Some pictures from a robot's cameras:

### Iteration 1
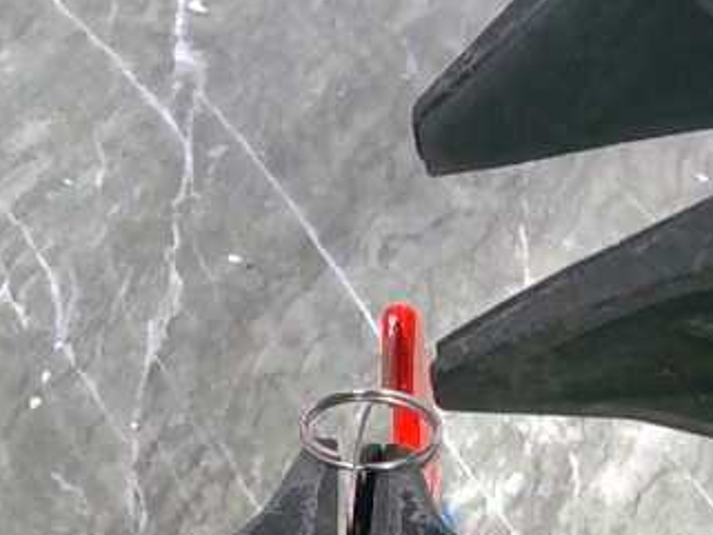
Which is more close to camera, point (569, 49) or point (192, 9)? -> Looks like point (569, 49).

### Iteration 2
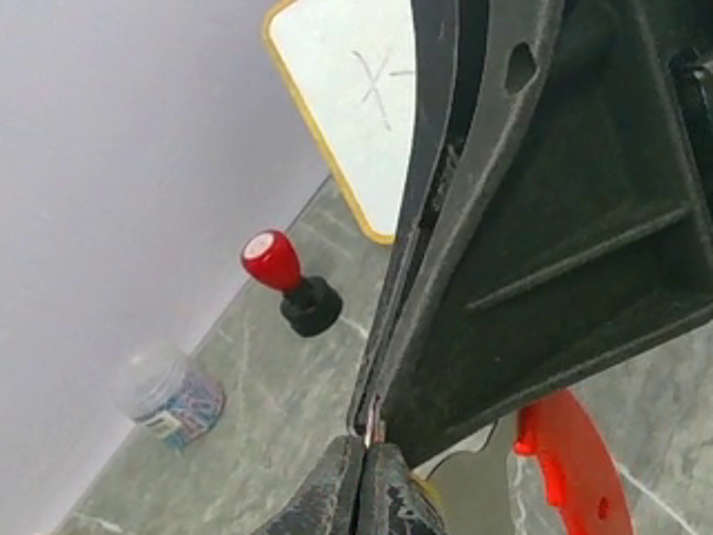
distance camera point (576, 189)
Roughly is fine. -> Roughly 7 inches.
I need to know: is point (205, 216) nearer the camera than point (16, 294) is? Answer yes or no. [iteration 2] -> no

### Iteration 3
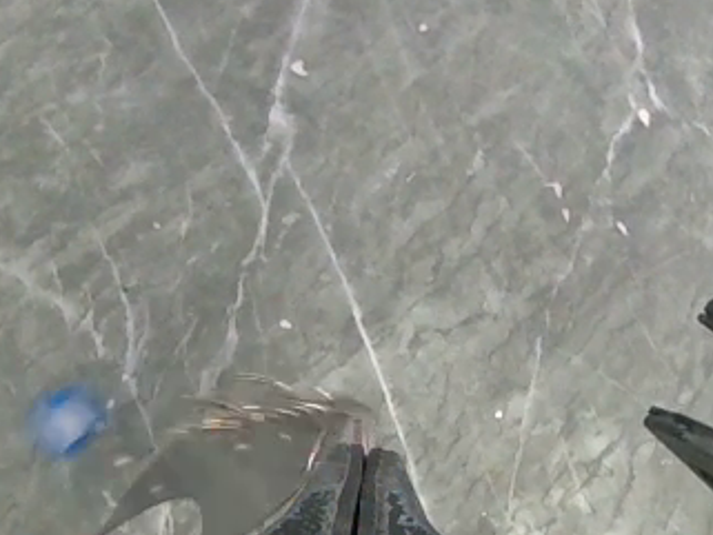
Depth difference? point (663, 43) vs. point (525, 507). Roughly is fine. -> Roughly 5 inches.
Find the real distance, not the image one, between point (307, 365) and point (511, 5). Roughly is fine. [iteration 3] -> Approximately 10 inches.
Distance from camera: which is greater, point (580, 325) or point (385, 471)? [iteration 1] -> Point (385, 471), I'd say.

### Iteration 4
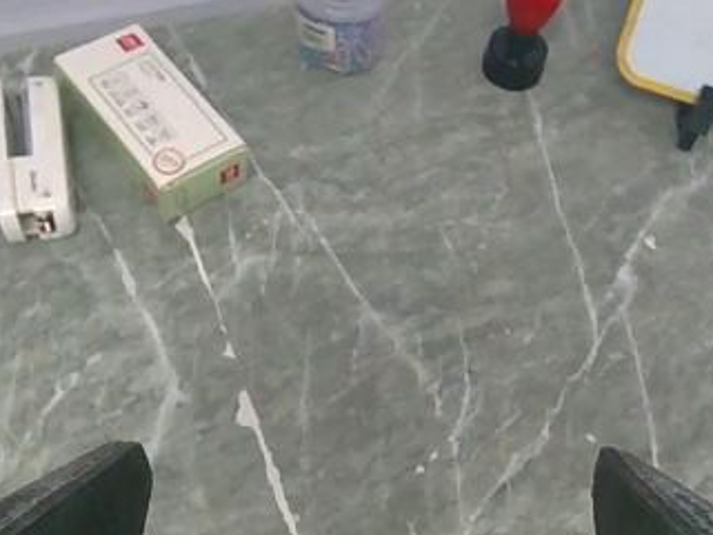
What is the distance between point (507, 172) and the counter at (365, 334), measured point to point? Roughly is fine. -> Roughly 6 inches.
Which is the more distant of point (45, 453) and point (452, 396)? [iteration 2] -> Point (45, 453), I'd say.
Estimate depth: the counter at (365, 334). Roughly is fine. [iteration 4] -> I'd estimate 19 inches.
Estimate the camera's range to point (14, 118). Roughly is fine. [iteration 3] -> Maybe 17 inches.
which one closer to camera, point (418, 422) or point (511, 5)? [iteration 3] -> That's point (418, 422).
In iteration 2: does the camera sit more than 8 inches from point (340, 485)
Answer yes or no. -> no
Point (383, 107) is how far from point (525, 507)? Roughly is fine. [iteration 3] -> My estimate is 9 inches.
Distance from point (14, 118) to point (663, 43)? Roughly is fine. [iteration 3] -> Straight line: 14 inches.
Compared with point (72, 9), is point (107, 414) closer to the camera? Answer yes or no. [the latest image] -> yes
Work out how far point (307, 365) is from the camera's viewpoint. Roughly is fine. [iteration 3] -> Maybe 16 inches.
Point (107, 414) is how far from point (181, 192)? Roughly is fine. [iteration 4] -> My estimate is 5 inches.
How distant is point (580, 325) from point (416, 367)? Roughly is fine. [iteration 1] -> ~3 inches
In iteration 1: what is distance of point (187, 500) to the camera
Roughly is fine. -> About 12 inches.
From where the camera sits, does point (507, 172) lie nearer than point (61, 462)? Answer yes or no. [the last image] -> no
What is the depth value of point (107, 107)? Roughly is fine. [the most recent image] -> Depth: 20 inches.
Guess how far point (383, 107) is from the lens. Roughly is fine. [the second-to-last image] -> Maybe 18 inches.
